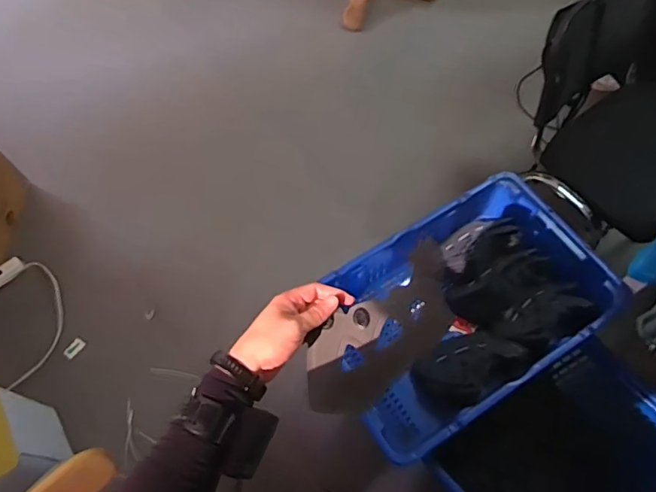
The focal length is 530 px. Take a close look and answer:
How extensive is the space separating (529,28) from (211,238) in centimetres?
147.2

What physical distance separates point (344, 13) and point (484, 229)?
4.963 ft

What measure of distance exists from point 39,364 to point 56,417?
226 mm

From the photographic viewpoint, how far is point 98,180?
208.2cm

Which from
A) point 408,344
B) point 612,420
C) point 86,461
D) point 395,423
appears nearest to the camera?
point 408,344

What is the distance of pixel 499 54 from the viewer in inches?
82.07

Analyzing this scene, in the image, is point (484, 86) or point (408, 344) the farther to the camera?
point (484, 86)

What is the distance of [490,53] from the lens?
2.100 metres

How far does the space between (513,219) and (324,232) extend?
959 mm

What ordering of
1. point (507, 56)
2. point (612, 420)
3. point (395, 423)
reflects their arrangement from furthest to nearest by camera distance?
point (507, 56) → point (612, 420) → point (395, 423)

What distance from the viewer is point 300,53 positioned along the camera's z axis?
92.52 inches

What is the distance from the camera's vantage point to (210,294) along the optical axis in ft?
7.043

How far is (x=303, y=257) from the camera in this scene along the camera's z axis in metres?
2.224

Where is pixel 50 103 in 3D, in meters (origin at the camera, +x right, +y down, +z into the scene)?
(-1.092, -0.560, 2.033)

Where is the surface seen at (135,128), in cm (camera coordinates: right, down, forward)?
(-80.2, -48.9, 216.6)

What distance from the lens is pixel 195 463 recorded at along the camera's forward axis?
529 millimetres

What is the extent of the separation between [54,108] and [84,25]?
359 millimetres

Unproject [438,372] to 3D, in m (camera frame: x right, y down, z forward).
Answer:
(0.264, 0.305, 1.282)

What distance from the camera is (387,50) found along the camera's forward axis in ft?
7.515

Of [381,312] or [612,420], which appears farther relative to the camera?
[612,420]

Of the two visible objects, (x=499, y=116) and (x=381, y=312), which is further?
(x=499, y=116)

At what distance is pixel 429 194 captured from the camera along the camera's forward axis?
217.9cm

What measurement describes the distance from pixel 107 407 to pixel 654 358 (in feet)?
5.984
